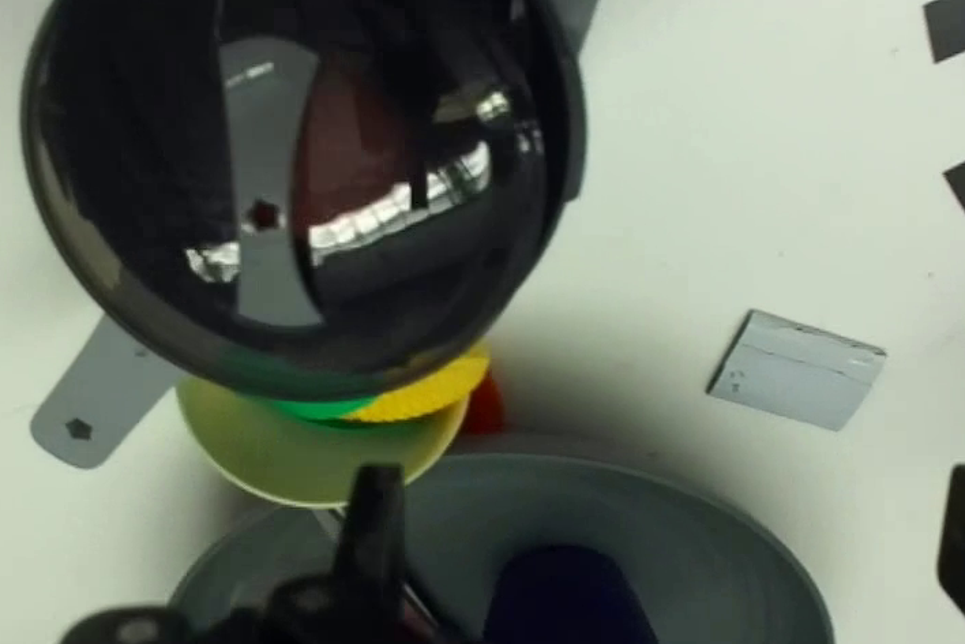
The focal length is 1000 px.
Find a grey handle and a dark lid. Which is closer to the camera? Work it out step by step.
Grey handle: pixel (121, 377), depth ≈ 26.5 cm
Dark lid: pixel (285, 138), depth ≈ 19.9 cm
Comparison: 19.9 < 26.5
Closer to the camera: dark lid
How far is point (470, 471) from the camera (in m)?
0.350
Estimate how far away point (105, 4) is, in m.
0.188
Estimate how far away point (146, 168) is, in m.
0.205
